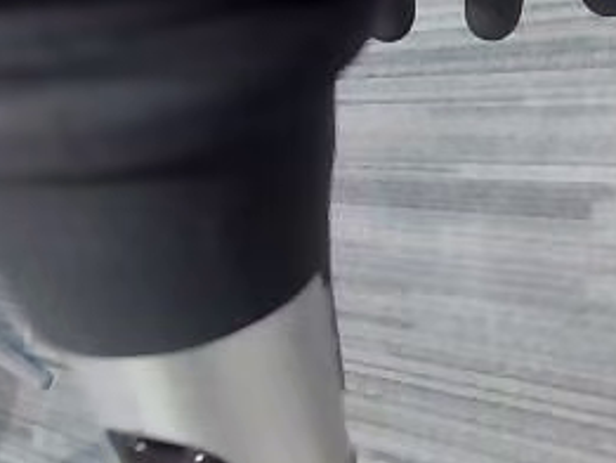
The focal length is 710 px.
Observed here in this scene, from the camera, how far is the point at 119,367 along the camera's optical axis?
2.56 inches

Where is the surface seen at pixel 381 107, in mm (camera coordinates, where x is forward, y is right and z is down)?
(745, 78, -132)

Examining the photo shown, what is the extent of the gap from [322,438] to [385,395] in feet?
2.147

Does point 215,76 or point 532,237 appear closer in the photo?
point 215,76

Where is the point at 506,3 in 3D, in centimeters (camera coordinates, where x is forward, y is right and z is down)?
(17.8, 5.1, -5.9)

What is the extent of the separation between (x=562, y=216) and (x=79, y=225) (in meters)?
0.602

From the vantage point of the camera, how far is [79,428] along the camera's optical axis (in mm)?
1005

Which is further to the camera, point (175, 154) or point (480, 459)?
point (480, 459)

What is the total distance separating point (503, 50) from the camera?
2.161ft

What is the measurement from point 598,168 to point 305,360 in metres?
0.585

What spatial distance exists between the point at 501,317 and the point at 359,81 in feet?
0.985

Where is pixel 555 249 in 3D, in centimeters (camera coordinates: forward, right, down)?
(60.9, 21.9, 1.5)

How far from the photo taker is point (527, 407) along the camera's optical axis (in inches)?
24.12

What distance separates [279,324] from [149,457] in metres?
0.020

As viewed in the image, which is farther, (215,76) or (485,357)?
(485,357)

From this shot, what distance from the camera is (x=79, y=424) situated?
1.006m

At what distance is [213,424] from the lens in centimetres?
6.7

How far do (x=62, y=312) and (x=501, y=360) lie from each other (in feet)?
2.006

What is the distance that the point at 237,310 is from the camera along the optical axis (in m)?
0.061

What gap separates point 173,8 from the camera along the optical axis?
4.7cm

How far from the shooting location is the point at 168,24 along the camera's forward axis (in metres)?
0.048
